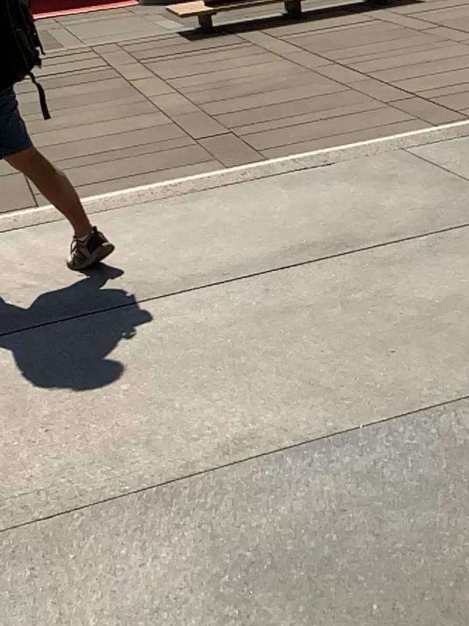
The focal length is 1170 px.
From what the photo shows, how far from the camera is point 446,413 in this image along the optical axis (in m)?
3.13

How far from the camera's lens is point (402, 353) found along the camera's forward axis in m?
3.54

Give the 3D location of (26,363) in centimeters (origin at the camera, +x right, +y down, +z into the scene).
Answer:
(-67, 16, 390)

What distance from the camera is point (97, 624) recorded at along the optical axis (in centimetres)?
252

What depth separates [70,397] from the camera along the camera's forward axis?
368 centimetres

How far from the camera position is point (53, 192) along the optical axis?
4.66 m

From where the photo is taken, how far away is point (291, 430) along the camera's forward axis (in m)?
3.20

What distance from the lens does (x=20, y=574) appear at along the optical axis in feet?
9.06

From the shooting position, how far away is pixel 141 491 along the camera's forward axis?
302cm

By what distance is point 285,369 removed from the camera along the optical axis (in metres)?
3.59
